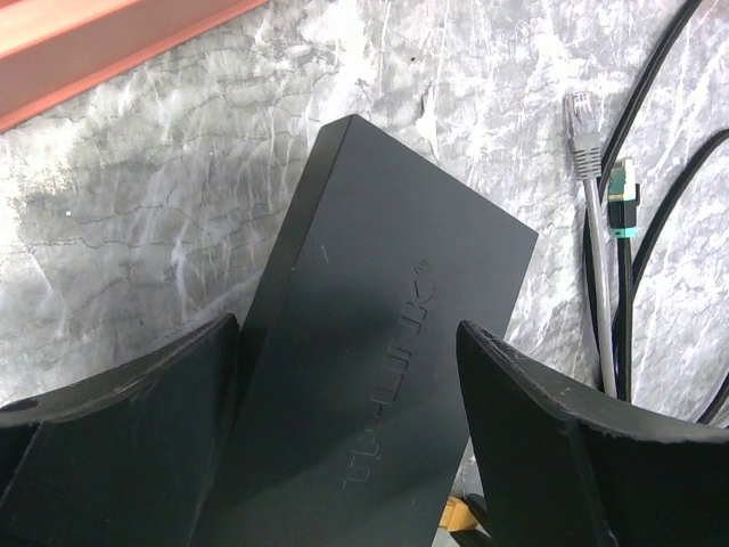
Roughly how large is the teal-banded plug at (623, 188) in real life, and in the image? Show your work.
Real span ≈ 4.2 cm
Edge pixels: (623, 160), (623, 237)
Apparent span = 237 − 160 = 77 px
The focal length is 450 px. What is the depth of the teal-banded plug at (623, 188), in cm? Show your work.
Distance from the camera = focal length × real span ÷ apparent span = 450 × 4.2 ÷ 77 = 24.5 cm
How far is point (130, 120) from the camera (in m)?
0.131
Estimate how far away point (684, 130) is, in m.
0.286
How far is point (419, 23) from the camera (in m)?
0.177
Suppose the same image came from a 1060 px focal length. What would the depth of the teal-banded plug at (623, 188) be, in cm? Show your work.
Distance from the camera = focal length × real span ÷ apparent span = 1060 × 4.2 ÷ 77 = 57.8 cm
